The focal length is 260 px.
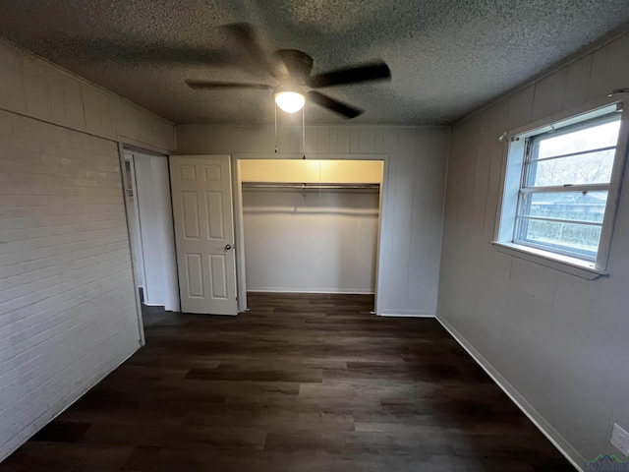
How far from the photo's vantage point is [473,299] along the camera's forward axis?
2562 mm

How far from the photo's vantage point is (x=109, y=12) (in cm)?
123

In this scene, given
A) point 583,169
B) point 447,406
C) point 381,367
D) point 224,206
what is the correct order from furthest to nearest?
point 224,206 > point 381,367 > point 447,406 > point 583,169

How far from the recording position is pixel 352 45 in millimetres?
1493

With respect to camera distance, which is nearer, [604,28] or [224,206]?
[604,28]

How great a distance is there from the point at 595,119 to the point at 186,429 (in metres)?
3.21

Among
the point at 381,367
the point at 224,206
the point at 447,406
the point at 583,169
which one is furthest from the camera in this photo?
the point at 224,206

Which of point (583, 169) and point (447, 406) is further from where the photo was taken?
point (447, 406)

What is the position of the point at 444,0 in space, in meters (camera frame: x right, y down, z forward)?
(0.58, -1.05, 1.14)

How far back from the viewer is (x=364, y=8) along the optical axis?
1.19 m

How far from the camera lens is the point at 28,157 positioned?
163 cm

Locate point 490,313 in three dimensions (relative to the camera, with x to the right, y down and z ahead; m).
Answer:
(1.57, 0.69, 2.28)

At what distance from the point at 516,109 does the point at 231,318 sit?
362 centimetres

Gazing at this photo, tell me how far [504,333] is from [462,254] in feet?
2.95

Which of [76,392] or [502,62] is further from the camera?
[76,392]

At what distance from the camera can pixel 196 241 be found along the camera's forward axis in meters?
3.29

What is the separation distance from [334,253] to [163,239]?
245cm

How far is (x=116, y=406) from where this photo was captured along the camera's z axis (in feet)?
6.23

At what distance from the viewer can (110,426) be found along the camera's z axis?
5.70ft

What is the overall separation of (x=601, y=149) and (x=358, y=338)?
2.42 metres

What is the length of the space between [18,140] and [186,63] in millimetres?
1123

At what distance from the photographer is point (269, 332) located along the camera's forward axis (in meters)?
2.96

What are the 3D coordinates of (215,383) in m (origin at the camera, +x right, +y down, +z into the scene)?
(-0.83, 1.23, 2.15)
